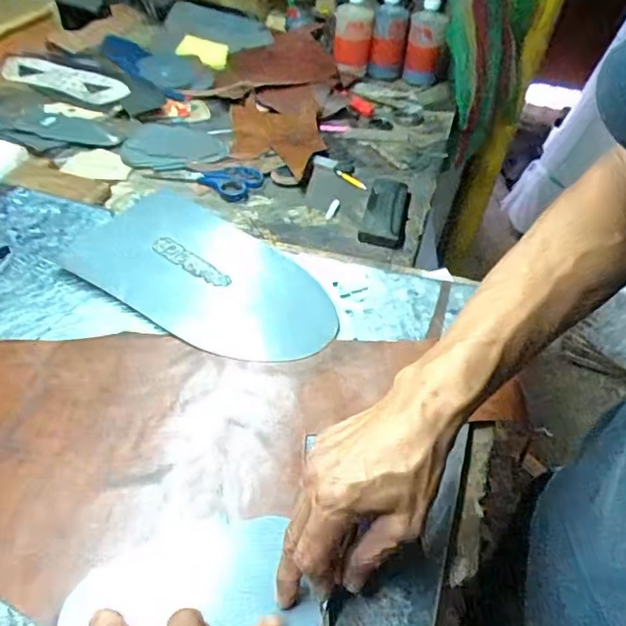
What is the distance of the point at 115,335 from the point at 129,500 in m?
0.182

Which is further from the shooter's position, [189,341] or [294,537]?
[189,341]

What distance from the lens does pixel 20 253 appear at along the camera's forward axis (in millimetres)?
608

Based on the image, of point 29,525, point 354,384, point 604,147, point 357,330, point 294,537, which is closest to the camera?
point 294,537

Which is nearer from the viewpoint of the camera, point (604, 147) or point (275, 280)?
point (275, 280)

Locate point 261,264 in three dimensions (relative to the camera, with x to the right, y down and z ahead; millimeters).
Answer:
(-57, -54, 586)

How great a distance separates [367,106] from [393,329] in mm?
636

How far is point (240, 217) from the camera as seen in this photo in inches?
28.33

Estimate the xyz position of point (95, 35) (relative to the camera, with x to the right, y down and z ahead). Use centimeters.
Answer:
(-48.0, -61.3, 116.2)

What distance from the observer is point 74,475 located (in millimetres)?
413

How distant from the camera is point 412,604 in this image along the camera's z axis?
34.8 centimetres

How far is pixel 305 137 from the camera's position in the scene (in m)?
0.903

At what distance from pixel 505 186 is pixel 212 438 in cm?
230.5

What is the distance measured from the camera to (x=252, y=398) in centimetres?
46.9

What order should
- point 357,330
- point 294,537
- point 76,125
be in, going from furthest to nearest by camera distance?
point 76,125
point 357,330
point 294,537

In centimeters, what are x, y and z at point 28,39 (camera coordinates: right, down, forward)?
(-54.9, -52.7, 101.1)

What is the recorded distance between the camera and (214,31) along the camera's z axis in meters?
1.148

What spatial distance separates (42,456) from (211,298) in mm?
214

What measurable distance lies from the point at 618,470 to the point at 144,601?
0.318m

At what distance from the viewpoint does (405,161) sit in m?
0.878

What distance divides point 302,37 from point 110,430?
973mm

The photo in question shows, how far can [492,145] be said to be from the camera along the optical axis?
1364 millimetres

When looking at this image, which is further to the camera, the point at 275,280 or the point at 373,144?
the point at 373,144
